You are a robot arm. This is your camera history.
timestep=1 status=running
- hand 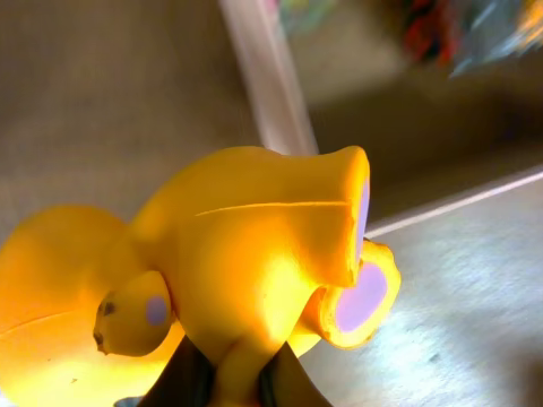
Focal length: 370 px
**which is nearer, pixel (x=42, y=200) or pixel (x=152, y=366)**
Pixel (x=152, y=366)

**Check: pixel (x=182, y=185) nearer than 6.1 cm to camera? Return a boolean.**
False

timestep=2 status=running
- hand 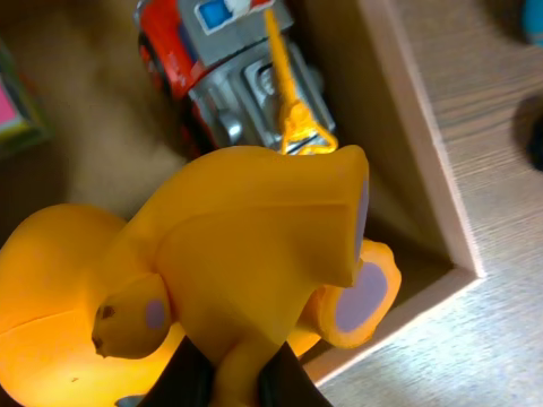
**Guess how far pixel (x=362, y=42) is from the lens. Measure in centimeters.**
Approximately 13.5 cm

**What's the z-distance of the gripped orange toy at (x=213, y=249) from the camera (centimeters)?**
Approximately 7.4 cm

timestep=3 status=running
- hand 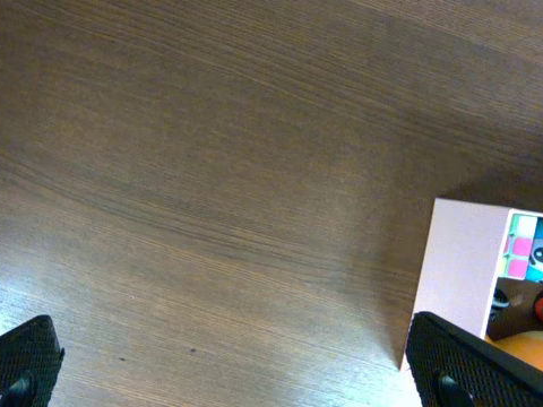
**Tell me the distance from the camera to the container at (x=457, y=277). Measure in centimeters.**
Approximately 33.0 cm

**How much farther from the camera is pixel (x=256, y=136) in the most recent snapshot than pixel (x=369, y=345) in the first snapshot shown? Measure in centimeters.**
5.0 cm

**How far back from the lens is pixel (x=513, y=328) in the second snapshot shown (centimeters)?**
Approximately 29.9 cm

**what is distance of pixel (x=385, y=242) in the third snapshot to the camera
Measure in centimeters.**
Approximately 38.3 cm

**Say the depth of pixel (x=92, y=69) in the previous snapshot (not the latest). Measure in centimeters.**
Approximately 18.6 cm

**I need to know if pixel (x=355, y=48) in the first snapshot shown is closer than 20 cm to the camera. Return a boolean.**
False

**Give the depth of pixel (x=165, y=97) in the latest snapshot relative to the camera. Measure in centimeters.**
Approximately 35.1 cm

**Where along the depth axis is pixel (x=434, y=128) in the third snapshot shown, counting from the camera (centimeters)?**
Approximately 37.9 cm

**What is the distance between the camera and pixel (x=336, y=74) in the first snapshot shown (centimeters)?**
Approximately 27.5 cm

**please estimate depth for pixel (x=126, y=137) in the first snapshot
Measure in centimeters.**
Approximately 25.2 cm

